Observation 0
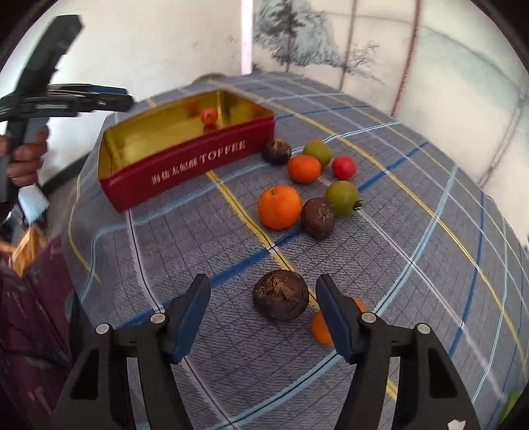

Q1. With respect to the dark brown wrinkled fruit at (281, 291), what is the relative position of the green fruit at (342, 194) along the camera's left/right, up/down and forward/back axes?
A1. right: 6.3 centimetres, then up: 7.2 centimetres, then forward: 5.5 centimetres

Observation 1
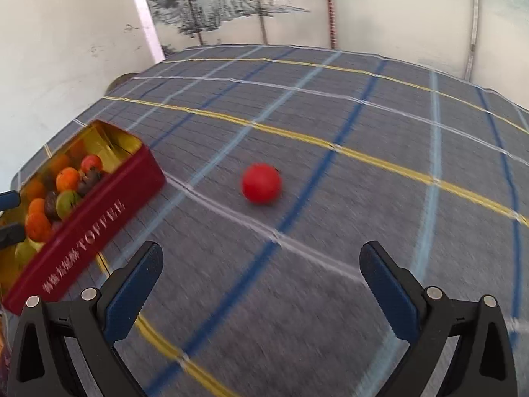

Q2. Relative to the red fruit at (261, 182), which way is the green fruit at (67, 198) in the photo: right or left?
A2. left

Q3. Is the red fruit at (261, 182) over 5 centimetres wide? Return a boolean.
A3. false

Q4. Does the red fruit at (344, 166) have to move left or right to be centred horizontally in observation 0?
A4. left

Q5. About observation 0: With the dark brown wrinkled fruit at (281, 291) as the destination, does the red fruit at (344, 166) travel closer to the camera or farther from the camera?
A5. closer

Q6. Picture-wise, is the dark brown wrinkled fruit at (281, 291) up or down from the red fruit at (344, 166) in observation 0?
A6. down

